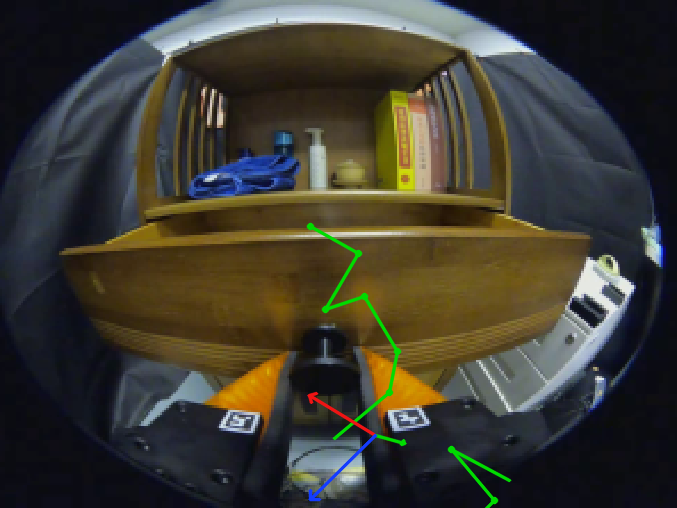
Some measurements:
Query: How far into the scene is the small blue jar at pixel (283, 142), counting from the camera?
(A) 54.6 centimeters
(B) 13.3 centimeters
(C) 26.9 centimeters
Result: (A) 54.6 centimeters
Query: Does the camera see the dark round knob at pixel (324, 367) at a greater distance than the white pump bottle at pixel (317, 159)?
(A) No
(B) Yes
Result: (A) No
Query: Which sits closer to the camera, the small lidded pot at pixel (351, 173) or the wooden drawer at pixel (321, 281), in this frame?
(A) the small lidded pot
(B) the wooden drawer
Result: (B) the wooden drawer
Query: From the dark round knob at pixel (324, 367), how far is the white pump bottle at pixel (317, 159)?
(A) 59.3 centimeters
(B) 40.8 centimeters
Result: (A) 59.3 centimeters
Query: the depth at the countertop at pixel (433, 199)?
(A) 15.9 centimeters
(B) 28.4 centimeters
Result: (B) 28.4 centimeters
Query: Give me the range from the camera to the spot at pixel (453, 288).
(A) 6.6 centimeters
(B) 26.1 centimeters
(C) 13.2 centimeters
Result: (C) 13.2 centimeters
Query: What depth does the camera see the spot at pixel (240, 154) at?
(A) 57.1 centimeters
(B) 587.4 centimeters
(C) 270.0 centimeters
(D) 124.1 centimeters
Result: (A) 57.1 centimeters
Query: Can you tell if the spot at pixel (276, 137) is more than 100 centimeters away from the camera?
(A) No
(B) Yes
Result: (A) No
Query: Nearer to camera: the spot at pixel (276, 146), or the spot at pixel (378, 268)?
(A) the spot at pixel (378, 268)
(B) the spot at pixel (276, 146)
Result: (A) the spot at pixel (378, 268)
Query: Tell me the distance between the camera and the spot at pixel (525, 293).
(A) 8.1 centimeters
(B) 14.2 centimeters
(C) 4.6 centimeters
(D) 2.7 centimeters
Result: (B) 14.2 centimeters
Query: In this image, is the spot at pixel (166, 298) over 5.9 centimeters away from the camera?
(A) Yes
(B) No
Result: (A) Yes
